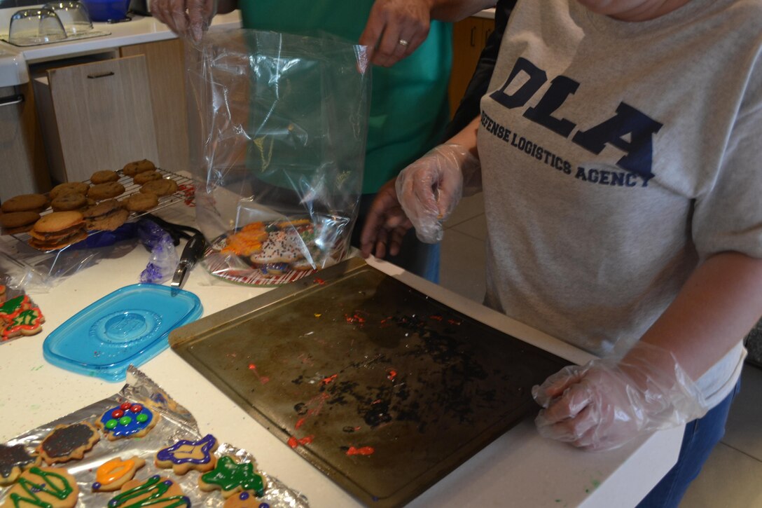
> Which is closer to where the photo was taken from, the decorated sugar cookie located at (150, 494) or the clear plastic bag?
The decorated sugar cookie
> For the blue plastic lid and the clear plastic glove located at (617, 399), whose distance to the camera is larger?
The blue plastic lid
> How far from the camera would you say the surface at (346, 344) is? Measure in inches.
About 47.1 inches
